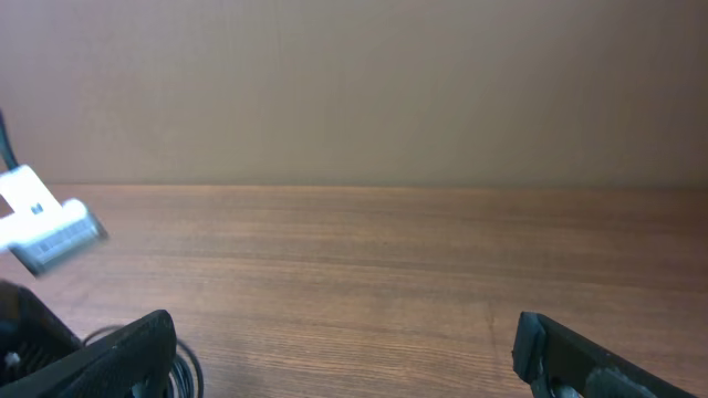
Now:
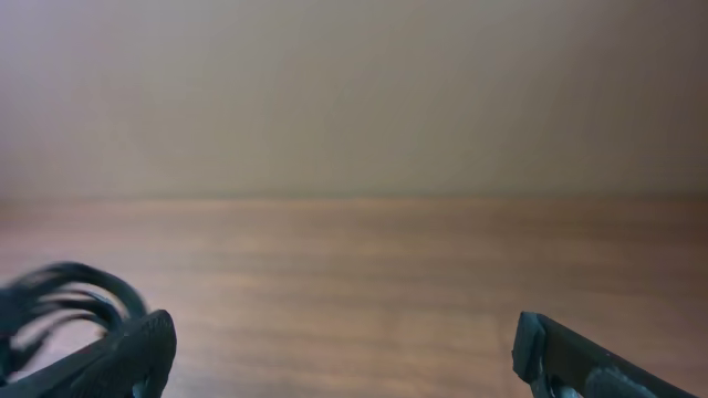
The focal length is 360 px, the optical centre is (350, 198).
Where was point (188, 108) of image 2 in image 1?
[179, 90]
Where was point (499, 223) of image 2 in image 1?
[492, 213]
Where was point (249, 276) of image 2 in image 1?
[239, 262]
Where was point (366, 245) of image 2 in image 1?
[358, 233]
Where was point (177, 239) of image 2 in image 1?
[167, 223]
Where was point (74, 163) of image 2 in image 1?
[60, 144]
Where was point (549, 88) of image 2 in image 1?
[545, 78]
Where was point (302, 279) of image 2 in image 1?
[293, 265]
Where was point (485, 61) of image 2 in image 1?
[482, 48]
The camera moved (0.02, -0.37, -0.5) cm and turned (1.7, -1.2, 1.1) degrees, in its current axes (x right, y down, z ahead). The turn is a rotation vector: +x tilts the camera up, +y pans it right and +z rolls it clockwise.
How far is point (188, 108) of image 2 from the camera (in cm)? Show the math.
In image 1: (179, 90)
Lens distortion: small
Without the rotation = (179, 90) rotated by (-1.7, 1.2, -1.1) degrees = (188, 106)
Parallax in y = 106 - 108 = -2 px, too small to triangulate
Estimated depth ~ 63.9 cm
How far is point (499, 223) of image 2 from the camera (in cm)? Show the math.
In image 1: (492, 213)
Lens distortion: small
Without the rotation = (492, 213) rotated by (-1.7, 1.2, -1.1) degrees = (501, 221)
Parallax in x = 501 - 499 = 2 px, too small to triangulate
Estimated depth ~ 52.6 cm
